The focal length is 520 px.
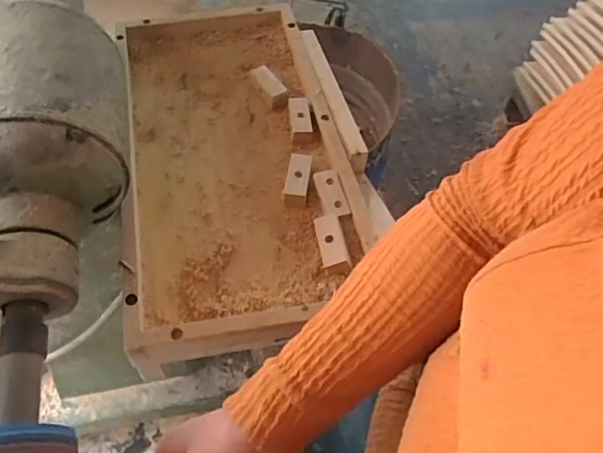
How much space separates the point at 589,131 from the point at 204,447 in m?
0.31

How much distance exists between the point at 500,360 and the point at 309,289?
12.35 inches

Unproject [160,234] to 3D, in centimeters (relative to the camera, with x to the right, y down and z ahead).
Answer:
(-16.0, 0.8, 57.2)

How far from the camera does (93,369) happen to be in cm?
87.1

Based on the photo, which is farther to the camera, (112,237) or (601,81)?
(112,237)

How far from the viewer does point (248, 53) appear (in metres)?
0.75

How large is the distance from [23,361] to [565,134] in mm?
398

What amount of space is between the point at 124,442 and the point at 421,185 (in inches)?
41.64

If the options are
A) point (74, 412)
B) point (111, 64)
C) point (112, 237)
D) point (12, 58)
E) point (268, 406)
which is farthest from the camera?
point (74, 412)

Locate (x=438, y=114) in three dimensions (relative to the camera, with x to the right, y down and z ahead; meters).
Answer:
(0.471, -0.398, 1.875)

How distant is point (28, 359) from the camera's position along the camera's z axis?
0.39 metres

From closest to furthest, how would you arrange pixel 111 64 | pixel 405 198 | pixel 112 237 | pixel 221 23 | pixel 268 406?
1. pixel 268 406
2. pixel 111 64
3. pixel 112 237
4. pixel 221 23
5. pixel 405 198

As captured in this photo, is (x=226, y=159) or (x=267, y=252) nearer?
(x=267, y=252)

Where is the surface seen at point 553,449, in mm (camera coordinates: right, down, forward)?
(84, 75, 197)

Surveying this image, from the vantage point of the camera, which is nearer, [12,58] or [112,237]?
[12,58]

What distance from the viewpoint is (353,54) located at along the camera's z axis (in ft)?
4.64

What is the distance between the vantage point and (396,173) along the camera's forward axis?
5.298 ft

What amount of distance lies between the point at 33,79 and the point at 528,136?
0.40 m

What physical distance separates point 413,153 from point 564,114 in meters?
1.41

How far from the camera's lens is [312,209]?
0.60m

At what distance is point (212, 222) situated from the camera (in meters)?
0.58

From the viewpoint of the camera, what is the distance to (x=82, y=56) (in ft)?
1.57

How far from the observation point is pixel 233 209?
0.60 m
